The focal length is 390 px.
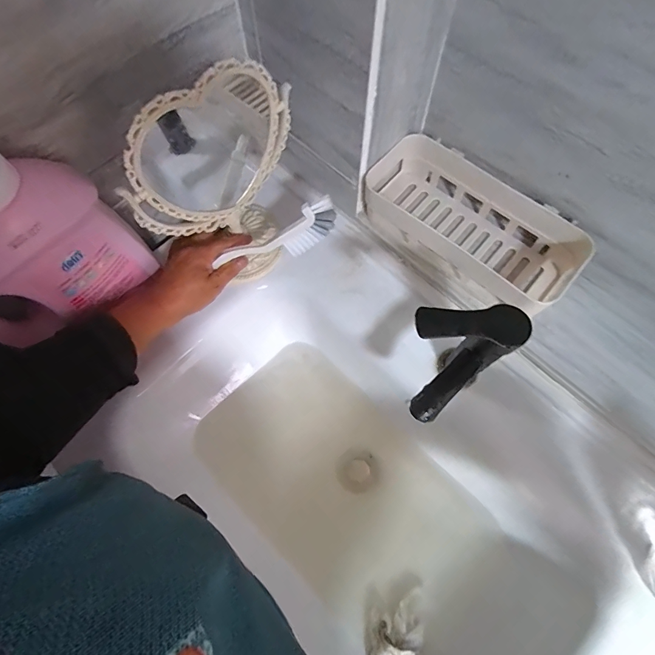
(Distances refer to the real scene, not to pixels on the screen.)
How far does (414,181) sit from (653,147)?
26.9cm

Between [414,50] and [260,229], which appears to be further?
[260,229]

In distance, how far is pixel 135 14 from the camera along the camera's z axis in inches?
15.23

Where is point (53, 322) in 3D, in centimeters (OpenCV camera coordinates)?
(-28.7, -0.5, 41.0)

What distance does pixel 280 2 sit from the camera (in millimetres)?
388

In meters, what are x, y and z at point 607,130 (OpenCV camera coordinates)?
(0.255, -0.179, 0.356)

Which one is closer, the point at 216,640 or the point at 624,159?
the point at 216,640

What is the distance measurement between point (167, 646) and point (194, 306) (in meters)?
0.344

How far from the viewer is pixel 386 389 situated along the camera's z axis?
515 mm

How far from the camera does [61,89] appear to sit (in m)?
0.382

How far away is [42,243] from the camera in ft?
1.146

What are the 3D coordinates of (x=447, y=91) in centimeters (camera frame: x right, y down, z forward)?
(13.8, -27.2, 45.1)

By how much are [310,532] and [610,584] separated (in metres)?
0.394

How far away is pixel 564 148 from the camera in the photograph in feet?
1.296

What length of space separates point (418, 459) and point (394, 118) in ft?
1.384

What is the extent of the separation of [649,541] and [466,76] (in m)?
0.527

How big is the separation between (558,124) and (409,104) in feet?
0.515

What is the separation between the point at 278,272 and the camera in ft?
1.804

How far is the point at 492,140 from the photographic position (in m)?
0.446

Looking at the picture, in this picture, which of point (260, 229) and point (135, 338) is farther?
point (260, 229)

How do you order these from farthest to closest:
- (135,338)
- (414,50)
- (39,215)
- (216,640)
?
(135,338) → (414,50) → (39,215) → (216,640)

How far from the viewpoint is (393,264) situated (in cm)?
53.7

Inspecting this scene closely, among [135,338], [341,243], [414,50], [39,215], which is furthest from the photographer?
[341,243]
